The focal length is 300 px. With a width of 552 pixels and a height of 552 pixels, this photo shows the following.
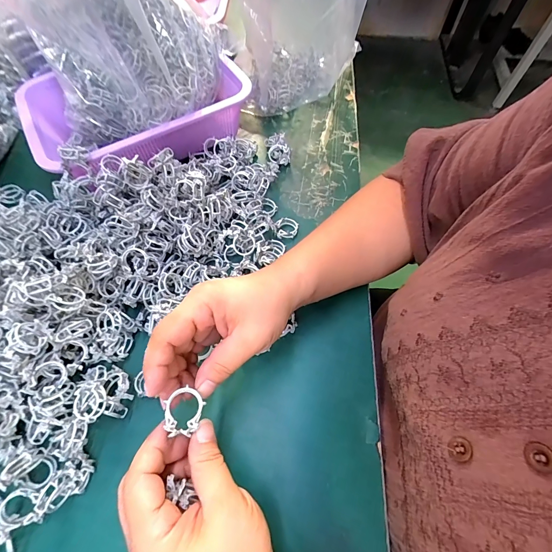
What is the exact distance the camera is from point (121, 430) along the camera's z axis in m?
0.267

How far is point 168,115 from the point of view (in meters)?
0.369

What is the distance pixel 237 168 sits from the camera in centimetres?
37.9

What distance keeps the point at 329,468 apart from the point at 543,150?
26.6 centimetres

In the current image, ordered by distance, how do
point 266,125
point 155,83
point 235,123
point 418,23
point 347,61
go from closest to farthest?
point 155,83 < point 235,123 < point 266,125 < point 347,61 < point 418,23

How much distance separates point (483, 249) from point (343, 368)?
162 millimetres

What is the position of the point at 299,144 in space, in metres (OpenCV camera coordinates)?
(0.034, -0.189, 0.440)

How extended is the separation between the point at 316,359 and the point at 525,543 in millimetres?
182

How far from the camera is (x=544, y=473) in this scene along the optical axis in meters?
0.138

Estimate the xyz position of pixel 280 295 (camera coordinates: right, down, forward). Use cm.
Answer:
(0.3, 1.5, 22.6)

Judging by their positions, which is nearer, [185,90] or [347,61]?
[185,90]

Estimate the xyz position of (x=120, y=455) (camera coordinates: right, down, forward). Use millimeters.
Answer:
(-135, 156, 258)

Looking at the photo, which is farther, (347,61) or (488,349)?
(347,61)

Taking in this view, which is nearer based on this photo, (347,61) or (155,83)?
(155,83)

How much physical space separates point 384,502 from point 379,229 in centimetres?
23.2

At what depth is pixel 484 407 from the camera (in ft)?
0.538

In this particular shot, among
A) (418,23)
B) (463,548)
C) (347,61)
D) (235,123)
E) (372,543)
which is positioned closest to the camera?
(463,548)

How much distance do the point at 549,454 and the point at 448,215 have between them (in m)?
0.180

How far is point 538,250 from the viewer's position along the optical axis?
160 mm

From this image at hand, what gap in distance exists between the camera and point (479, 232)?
0.189 meters

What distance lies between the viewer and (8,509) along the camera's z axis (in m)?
0.234

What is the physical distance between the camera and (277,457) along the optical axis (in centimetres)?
25.4
